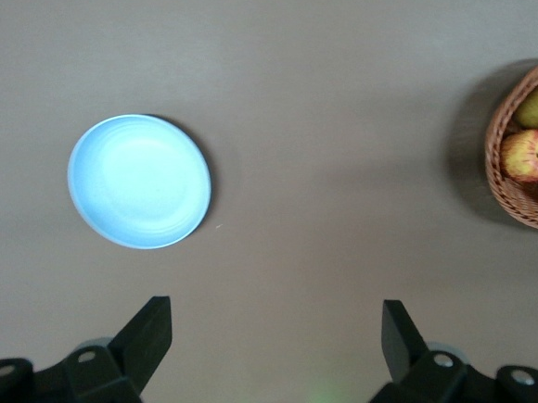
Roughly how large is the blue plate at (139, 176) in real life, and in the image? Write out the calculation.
True size ≈ 20.3 cm
Edges: (68, 182), (210, 182)
Apparent size = 210 − 68 = 142 px
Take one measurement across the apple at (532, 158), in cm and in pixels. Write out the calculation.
True size ≈ 6.6 cm
Edges: (532, 130), (532, 181)
Apparent size = 181 − 130 = 51 px
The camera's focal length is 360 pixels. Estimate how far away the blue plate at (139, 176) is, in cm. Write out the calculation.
Depth = focal length × true size ÷ apparent size = 360 × 20.3 ÷ 142 = 51.5 cm
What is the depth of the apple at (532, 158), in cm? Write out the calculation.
Depth = focal length × true size ÷ apparent size = 360 × 6.6 ÷ 51 = 46.6 cm
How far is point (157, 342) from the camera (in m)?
0.136
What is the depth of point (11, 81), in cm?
49.5
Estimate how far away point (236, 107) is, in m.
0.509
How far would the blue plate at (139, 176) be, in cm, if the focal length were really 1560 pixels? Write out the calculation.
Depth = focal length × true size ÷ apparent size = 1560 × 20.3 ÷ 142 = 223.0 cm
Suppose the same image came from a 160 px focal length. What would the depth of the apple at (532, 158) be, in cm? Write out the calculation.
Depth = focal length × true size ÷ apparent size = 160 × 6.6 ÷ 51 = 20.7 cm
